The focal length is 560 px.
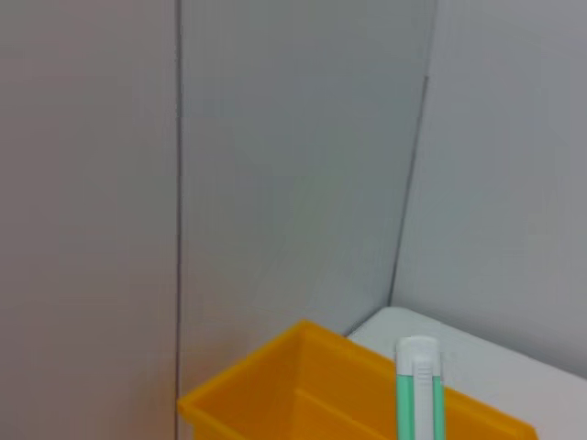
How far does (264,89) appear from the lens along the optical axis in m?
0.408

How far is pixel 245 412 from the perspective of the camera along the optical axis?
0.407 meters

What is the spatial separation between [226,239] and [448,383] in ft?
1.079

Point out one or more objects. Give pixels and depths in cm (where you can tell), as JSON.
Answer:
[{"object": "yellow trash can", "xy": [302, 390], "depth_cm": 46.4}, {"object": "glue", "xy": [417, 390]}]

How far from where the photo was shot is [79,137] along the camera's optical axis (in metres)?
0.290

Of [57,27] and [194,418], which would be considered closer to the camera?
[57,27]

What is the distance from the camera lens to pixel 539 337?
690mm

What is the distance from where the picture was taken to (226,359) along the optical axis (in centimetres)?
46.6

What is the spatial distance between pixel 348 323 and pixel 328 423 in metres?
0.230

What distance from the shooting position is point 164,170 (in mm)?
346

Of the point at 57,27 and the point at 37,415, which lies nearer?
the point at 57,27

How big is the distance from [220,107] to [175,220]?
0.265ft

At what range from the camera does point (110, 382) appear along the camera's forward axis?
36.1 centimetres

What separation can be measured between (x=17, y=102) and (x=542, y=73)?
21.42 inches

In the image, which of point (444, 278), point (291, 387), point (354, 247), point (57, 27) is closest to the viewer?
point (57, 27)

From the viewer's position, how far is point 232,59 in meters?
0.370

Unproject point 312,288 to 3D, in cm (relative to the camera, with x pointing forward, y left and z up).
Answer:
(56.5, -2.5, -6.7)

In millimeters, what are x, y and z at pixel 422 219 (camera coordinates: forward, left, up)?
(728, -175, 4)
